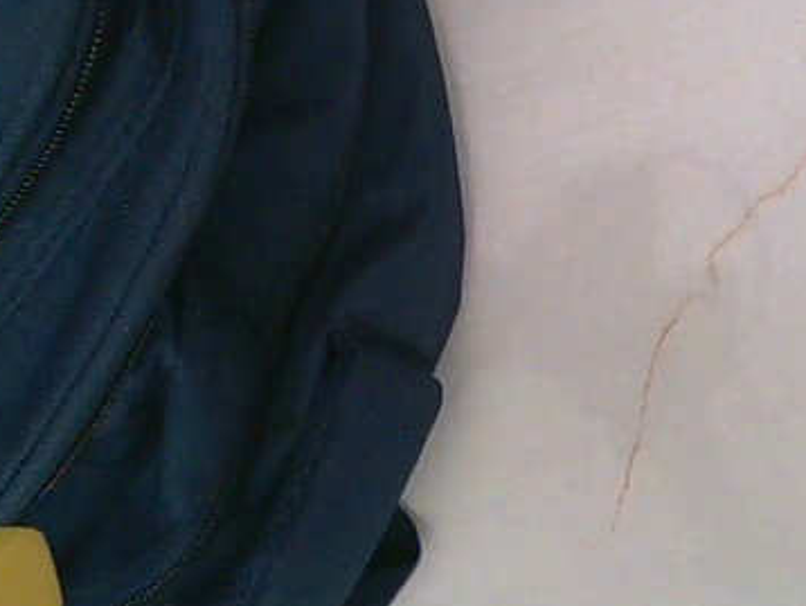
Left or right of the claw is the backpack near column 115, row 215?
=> Left.
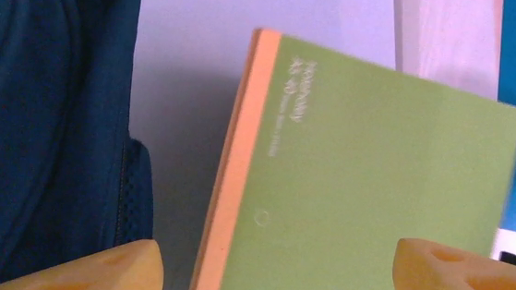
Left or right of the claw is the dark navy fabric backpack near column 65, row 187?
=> Left.
